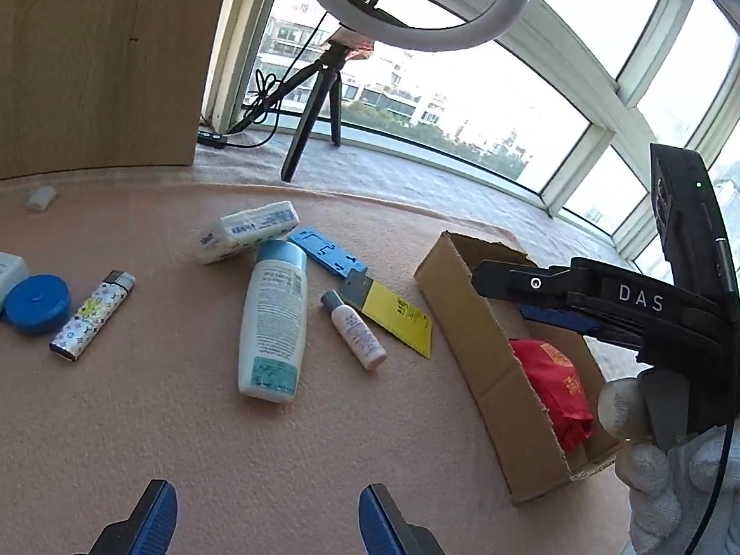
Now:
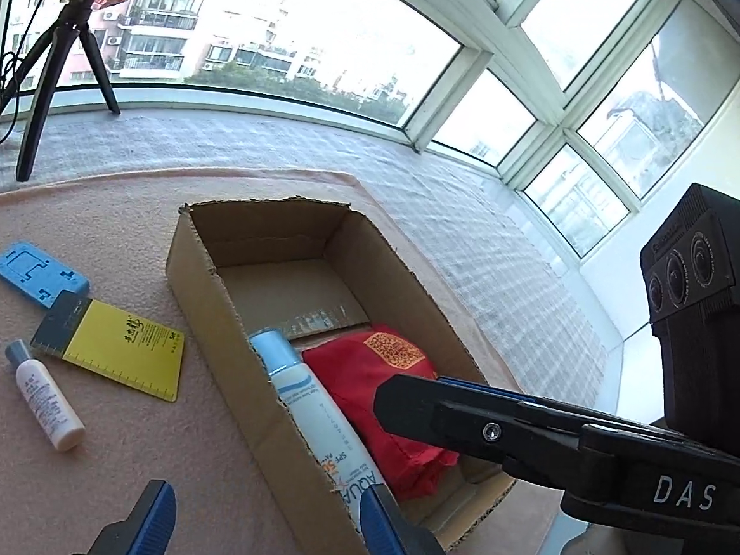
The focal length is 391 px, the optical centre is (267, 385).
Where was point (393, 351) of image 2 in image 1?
[556, 355]
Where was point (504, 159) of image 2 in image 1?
[618, 229]
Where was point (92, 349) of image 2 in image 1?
[379, 311]
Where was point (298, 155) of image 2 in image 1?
[471, 208]
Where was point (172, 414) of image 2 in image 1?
[429, 366]
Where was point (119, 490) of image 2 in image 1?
[401, 403]
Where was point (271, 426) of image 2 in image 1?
[501, 376]
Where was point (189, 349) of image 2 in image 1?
[435, 329]
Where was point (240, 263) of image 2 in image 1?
hidden
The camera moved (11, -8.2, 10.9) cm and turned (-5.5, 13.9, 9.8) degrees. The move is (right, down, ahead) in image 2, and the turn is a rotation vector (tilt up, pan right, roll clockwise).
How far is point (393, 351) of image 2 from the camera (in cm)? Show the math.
In image 1: (556, 355)
Lens distortion: too large to triangulate
Depth ~ 25.7 cm
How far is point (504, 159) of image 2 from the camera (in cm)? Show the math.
In image 1: (618, 229)
Lens distortion: too large to triangulate
Depth ~ 109.1 cm
